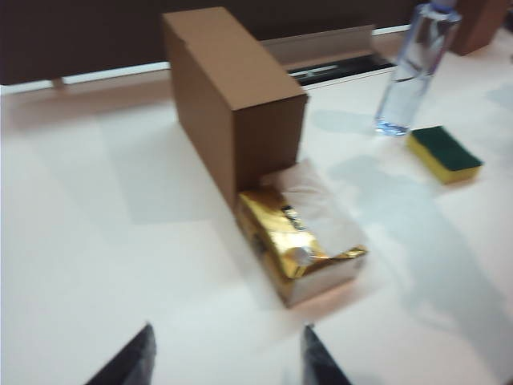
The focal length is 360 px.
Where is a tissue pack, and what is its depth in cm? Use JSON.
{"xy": [298, 266], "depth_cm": 37.9}
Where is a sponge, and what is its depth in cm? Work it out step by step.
Position in the image: (453, 164)
Endpoints: (415, 130), (469, 178)
Size in pixels = √((469 - 415)² + (178 - 130)²) = 72 px
True size ≈ 11.5 cm
Depth = focal length × true size / size in pixels = 360 × 11.5 / 72 = 57.5 cm
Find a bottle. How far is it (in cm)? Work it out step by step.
Position in the image: (435, 22)
Endpoints: (397, 57), (434, 73)
Size in pixels = √((434 - 397)² + (73 - 57)²) = 40 px
True size ≈ 6.1 cm
Depth = focal length × true size / size in pixels = 360 × 6.1 / 40 = 54.9 cm
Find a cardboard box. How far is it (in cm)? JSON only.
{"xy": [241, 106], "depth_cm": 36.6}
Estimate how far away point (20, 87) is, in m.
0.644
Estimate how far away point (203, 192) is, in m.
0.515
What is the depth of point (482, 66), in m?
0.876
